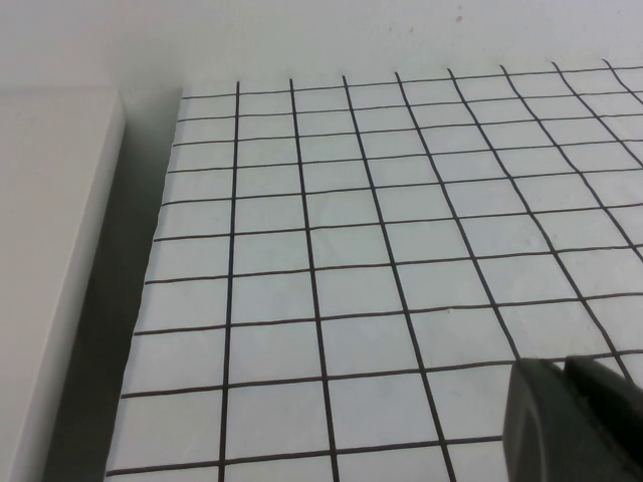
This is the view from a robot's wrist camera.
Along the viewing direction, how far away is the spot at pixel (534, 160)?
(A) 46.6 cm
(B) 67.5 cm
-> (A)
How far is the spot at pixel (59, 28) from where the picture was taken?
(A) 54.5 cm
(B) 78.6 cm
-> (A)
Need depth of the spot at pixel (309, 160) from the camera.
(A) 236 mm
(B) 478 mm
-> (B)
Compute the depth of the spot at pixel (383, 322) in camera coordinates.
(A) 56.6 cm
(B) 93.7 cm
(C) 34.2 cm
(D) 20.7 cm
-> (C)
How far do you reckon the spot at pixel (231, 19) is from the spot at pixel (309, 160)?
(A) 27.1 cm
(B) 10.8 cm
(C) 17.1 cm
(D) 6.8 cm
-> (C)
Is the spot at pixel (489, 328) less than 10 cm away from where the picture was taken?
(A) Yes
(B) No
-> (B)
